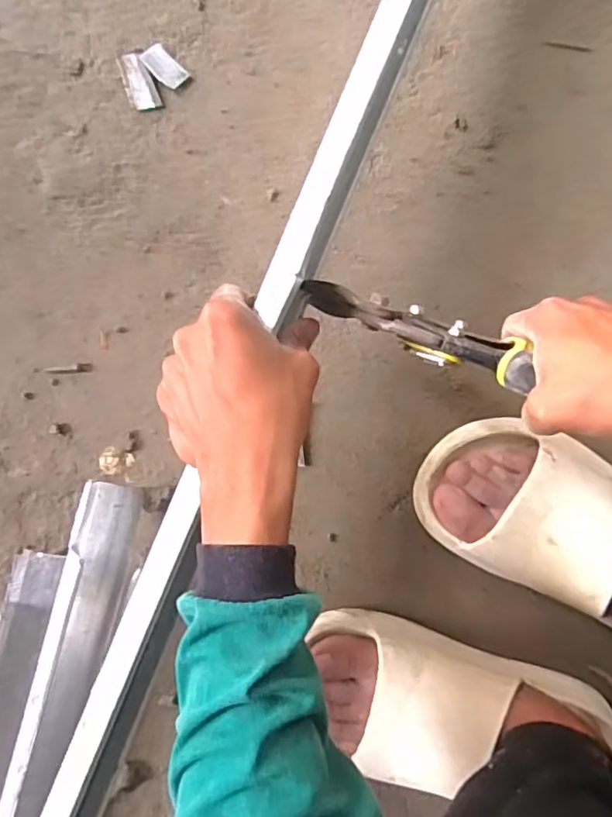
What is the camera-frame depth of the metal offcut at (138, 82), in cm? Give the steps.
Edges: (129, 53), (149, 110)
Real span across the line of sight ~ 4.3 cm
Apparent span = sqrt((149 - 129)**2 + (110 - 53)**2) = 60 px
Focal length ~ 620 px
Distance = focal length * real span / apparent span = 620 * 4.3 / 60 = 44.4 cm
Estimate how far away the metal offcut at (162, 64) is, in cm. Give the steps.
Edges: (146, 49), (182, 86)
Real span across the line of sight ~ 3.7 cm
Apparent span = sqrt((182 - 146)**2 + (86 - 49)**2) = 52 px
Distance = focal length * real span / apparent span = 620 * 3.7 / 52 = 44.1 cm
